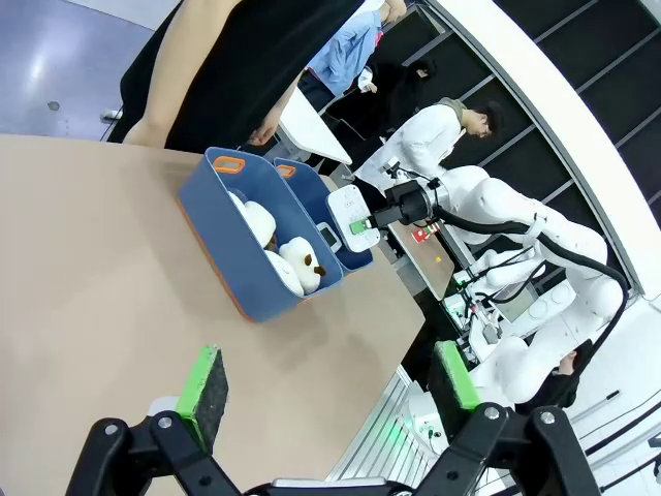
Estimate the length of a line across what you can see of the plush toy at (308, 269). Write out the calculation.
Actual span ≈ 8.7 cm
Edges: (290, 242), (318, 285)
Span in pixels = √((318 - 290)² + (285 - 242)²) = 51 px
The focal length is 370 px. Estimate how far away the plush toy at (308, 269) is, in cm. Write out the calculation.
Depth = focal length · actual span / span in pixels = 370 · 8.7 / 51 = 63.1 cm
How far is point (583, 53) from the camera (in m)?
3.197
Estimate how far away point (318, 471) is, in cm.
45.7
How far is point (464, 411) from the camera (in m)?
0.102
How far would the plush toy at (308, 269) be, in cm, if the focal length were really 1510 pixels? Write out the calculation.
Depth = focal length · actual span / span in pixels = 1510 · 8.7 / 51 = 257.6 cm
